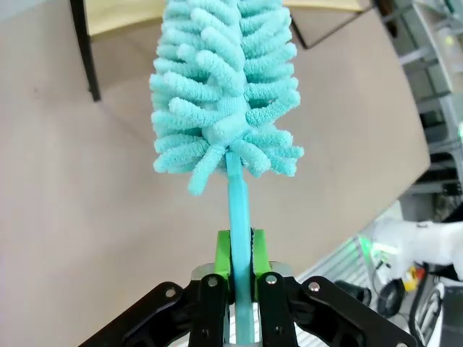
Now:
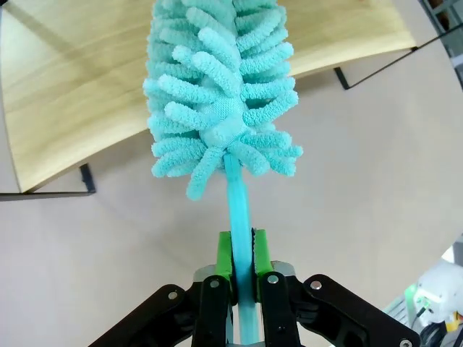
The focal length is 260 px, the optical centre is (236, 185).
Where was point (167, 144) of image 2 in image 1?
moved
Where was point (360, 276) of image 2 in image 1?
[325, 204]
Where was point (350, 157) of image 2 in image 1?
[311, 102]
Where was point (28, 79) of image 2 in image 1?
out of view
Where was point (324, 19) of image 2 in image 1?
out of view
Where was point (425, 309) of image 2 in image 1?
[382, 262]
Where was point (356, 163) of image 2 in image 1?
[316, 107]
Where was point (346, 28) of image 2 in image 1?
out of view
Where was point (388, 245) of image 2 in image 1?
[346, 181]
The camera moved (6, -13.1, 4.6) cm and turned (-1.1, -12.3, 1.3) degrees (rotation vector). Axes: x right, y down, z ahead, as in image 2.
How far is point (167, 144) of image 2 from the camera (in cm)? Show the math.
Match in image 1: it moved, so can't triangulate
Depth by eye: about 12.2 cm
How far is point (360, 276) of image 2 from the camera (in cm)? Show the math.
Match in image 1: (325, 204)
Lens distortion: too large to triangulate
Depth by eye: about 39.2 cm
